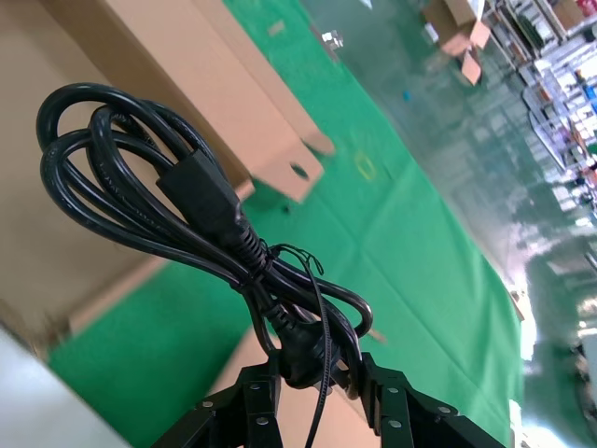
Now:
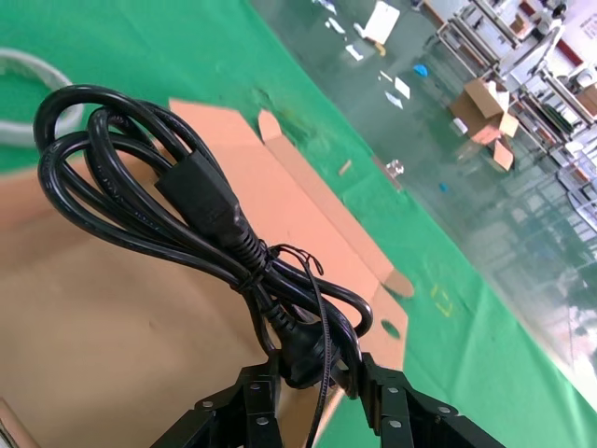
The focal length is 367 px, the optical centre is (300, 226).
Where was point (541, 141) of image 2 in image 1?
[512, 57]
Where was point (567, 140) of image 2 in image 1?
[537, 57]
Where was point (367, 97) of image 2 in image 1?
out of view
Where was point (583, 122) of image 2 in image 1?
[555, 38]
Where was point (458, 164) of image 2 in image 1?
[426, 76]
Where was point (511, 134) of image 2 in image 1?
[482, 46]
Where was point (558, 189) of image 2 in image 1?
[521, 109]
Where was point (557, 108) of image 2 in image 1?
[532, 21]
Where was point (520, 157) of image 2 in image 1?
[490, 73]
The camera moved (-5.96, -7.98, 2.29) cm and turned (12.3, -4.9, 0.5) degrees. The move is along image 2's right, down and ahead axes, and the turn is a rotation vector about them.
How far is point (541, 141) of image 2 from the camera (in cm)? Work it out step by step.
Same point in image 1: (512, 57)
Lens distortion: small
Corrected for the turn = (512, 57) rotated by (-12.3, 4.9, -0.5) degrees = (537, 137)
Disparity in x = 537 - 541 = -4 px, too small to triangulate
Depth ≈ 624.4 cm
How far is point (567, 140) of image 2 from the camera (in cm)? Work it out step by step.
Same point in image 1: (537, 57)
Lens distortion: small
Corrected for the turn = (537, 57) rotated by (-12.3, 4.9, -0.5) degrees = (563, 136)
Disparity in x = 563 - 567 = -4 px, too small to triangulate
Depth ≈ 602.6 cm
